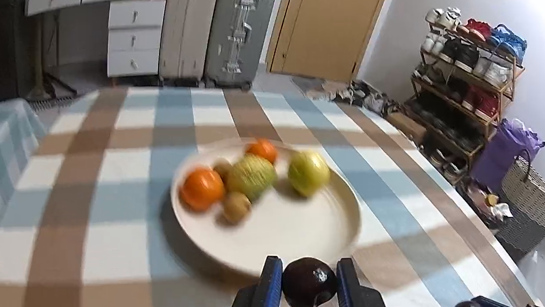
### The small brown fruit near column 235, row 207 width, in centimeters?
Roughly 2.8 centimeters

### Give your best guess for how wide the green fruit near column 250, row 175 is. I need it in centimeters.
Roughly 4.6 centimeters

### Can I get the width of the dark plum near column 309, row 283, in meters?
Roughly 0.025 meters

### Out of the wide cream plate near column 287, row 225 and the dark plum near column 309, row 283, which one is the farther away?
The wide cream plate

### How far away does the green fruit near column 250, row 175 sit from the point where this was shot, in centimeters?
Roughly 26.3 centimeters

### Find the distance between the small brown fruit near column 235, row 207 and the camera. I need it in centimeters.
Roughly 24.6 centimeters

